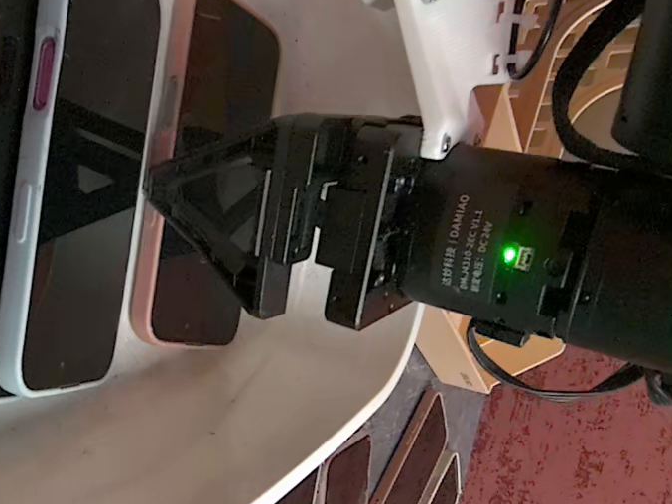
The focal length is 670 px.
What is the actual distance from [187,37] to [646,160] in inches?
6.92

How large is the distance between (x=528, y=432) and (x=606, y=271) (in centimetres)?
66.2

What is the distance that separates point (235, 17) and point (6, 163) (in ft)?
0.526

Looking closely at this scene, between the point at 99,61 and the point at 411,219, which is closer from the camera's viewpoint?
the point at 99,61

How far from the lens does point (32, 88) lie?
20.0 cm

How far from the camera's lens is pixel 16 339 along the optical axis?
19.4cm

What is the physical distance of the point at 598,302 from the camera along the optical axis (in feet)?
0.800

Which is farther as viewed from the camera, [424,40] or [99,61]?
[424,40]

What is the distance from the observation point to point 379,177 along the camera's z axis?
0.244 metres

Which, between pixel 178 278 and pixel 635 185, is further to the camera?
pixel 178 278

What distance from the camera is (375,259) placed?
0.255 metres

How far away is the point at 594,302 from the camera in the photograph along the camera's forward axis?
244 mm

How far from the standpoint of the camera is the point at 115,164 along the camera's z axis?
0.240m

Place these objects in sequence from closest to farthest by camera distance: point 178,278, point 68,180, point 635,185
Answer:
point 68,180 → point 635,185 → point 178,278

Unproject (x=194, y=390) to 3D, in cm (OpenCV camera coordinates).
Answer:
(-6.7, 6.1, 30.7)

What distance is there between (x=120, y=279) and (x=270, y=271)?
5.9cm

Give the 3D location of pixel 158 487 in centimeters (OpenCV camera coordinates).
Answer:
(-6.6, 8.3, 23.8)

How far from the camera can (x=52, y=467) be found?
228mm

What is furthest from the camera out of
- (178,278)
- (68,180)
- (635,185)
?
(178,278)

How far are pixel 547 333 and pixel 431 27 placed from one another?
0.107 m

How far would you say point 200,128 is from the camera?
0.309 m

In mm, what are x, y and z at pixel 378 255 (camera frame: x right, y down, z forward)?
(12, 2, 256)

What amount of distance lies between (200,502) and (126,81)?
14.8cm
